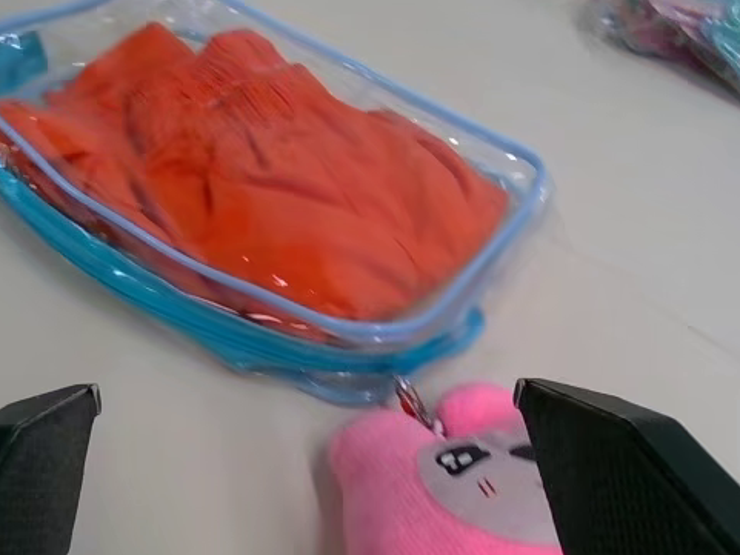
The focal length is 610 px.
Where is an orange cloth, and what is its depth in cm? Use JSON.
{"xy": [330, 203], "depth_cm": 25.3}
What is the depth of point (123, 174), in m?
0.249
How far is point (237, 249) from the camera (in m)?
0.227
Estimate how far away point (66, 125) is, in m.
0.256
